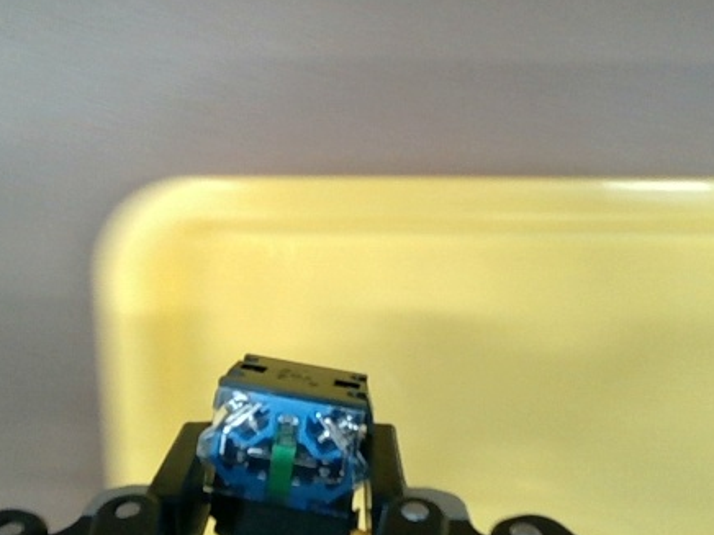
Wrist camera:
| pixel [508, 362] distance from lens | 265 mm |
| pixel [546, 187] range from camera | 226 mm |
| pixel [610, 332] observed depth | 264 mm |
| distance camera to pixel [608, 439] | 274 mm |
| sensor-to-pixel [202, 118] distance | 239 mm |
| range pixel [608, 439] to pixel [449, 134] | 145 mm |
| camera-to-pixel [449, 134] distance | 245 mm |
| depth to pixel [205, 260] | 249 mm |
